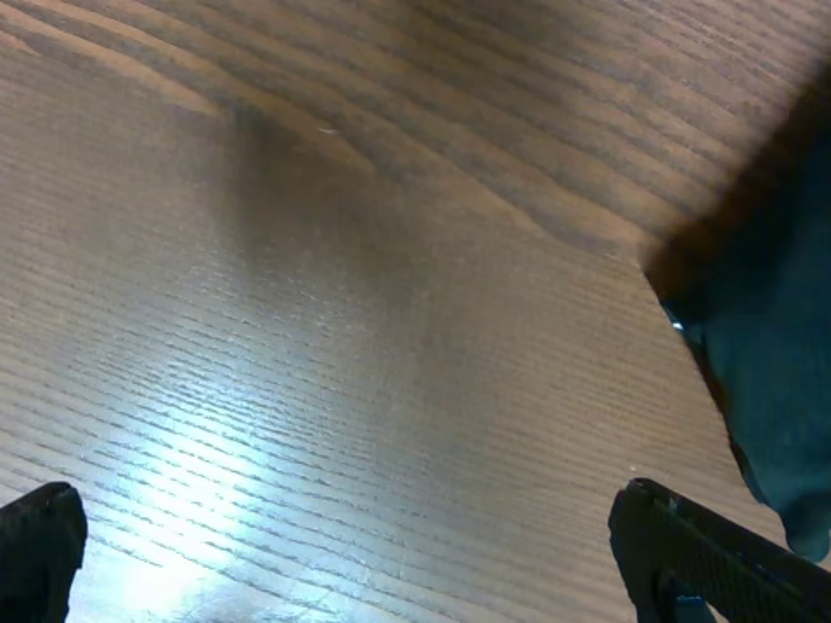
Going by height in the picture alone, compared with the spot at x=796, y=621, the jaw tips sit higher.
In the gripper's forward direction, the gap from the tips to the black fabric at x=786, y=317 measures 0.127 m.
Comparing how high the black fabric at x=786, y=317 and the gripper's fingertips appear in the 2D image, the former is higher.
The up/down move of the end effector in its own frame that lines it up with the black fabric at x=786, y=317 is 0.027 m down.
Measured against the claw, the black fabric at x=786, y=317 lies right.
